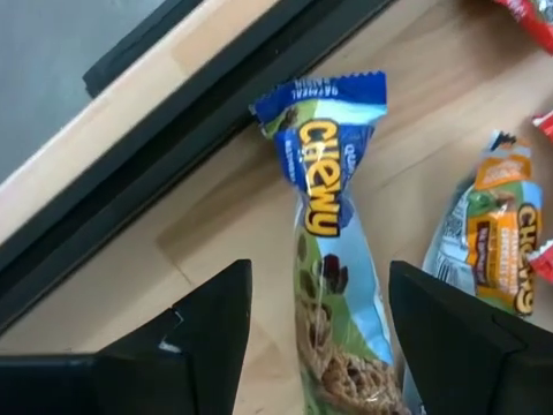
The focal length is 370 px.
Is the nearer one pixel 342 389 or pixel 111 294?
pixel 342 389

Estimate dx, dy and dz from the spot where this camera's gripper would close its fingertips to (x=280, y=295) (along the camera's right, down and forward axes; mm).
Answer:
(-12, 12, 28)

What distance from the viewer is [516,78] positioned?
12.4 centimetres

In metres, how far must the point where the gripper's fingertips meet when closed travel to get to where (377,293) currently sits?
0.025

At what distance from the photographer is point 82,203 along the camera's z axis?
0.404ft

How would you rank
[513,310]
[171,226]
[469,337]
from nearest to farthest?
[469,337] < [513,310] < [171,226]

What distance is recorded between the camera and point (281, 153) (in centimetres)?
11.3

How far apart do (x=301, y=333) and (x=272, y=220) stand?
40 millimetres

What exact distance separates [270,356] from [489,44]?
0.442ft

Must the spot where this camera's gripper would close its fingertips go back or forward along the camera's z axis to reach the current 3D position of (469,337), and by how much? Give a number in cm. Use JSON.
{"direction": "back", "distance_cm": 4.4}

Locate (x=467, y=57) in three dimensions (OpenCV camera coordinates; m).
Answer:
(0.065, -0.051, 0.125)

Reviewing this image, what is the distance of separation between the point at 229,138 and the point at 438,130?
0.239 ft

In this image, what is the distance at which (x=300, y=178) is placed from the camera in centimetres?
10.7

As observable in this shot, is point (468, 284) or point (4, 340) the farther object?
point (4, 340)

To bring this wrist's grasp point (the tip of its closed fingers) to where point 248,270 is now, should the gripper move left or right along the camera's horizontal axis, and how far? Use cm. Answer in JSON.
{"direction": "left", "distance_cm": 2.1}

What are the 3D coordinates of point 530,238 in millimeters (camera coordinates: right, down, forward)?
(78, 9, 112)

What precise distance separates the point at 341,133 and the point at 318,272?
4.0 cm

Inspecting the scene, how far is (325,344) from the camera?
115 mm

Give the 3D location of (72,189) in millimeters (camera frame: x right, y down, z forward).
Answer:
(-65, -6, 120)

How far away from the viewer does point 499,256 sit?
10.9 cm

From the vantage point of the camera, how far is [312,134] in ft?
0.350

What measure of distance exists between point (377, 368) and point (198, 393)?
0.077 metres

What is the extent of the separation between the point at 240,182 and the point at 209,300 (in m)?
0.062

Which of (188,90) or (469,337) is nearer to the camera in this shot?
(469,337)

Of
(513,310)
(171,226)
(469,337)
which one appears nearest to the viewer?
(469,337)

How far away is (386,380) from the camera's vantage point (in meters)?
0.120

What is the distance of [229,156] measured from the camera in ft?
0.436
